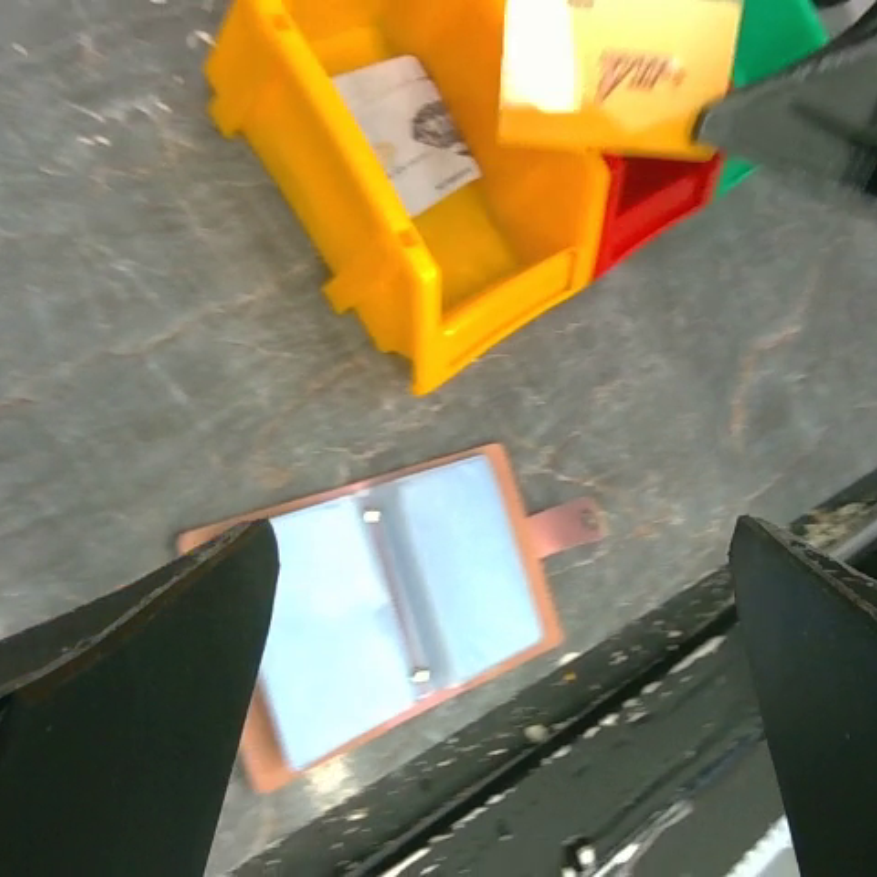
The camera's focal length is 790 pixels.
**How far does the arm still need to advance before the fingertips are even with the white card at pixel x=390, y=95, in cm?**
28.5 cm

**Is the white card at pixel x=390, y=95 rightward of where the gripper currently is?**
nope

